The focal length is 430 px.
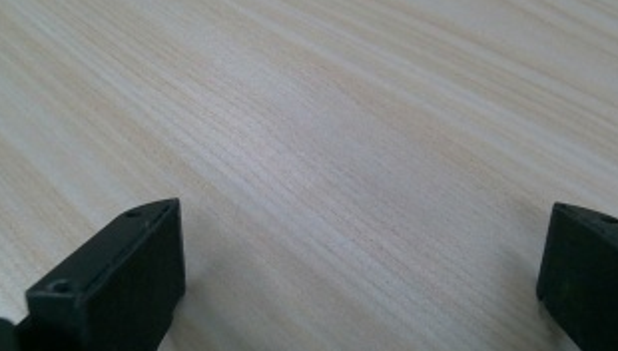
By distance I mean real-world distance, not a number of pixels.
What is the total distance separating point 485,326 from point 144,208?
7.7 cm

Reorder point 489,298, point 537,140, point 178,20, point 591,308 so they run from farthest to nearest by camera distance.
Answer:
point 178,20 → point 537,140 → point 489,298 → point 591,308

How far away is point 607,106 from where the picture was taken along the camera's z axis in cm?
12.6

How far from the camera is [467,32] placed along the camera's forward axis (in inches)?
5.61

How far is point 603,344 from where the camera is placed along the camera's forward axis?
0.222 feet

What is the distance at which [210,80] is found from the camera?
134 millimetres

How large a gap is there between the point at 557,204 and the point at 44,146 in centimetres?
13.0

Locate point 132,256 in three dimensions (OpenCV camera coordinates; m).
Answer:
(-0.026, 0.012, 0.064)

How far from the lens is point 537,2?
5.89 inches

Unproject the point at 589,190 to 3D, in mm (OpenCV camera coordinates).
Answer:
(74, 4, 113)

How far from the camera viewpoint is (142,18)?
148 mm

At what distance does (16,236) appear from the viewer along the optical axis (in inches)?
4.29

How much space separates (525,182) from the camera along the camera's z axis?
114mm

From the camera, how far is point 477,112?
4.96 inches

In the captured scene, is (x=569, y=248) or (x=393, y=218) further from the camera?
(x=393, y=218)

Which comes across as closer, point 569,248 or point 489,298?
point 569,248

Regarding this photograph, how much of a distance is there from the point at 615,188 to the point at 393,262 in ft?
0.21

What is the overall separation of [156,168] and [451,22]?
0.10 metres

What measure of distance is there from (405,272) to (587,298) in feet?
0.13

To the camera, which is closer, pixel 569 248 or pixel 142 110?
pixel 569 248

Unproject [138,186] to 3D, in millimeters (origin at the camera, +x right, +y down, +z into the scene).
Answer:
(-45, 3, 115)

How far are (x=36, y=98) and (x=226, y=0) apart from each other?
0.223 feet

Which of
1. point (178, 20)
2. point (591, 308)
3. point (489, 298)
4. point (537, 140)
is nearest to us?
point (591, 308)
